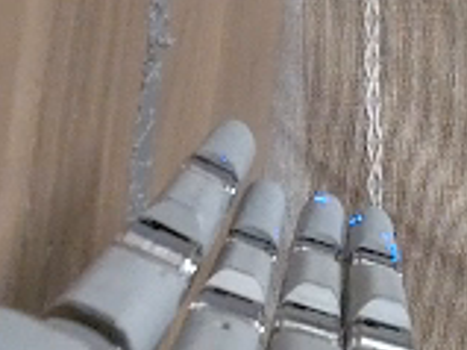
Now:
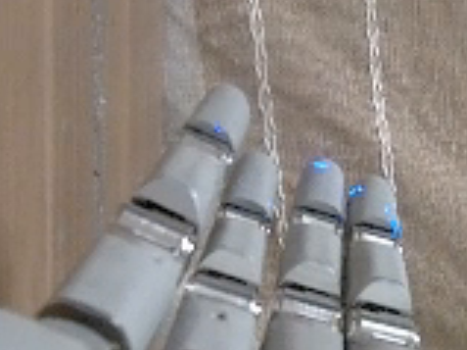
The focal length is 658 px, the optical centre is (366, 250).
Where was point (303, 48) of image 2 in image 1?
[426, 168]
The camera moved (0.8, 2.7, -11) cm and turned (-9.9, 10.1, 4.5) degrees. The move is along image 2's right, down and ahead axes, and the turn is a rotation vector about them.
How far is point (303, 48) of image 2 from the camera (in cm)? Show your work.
Same point in image 1: (426, 168)
Lens distortion: small, but non-square pixels can throw off triangulation
Depth ~ 58.8 cm
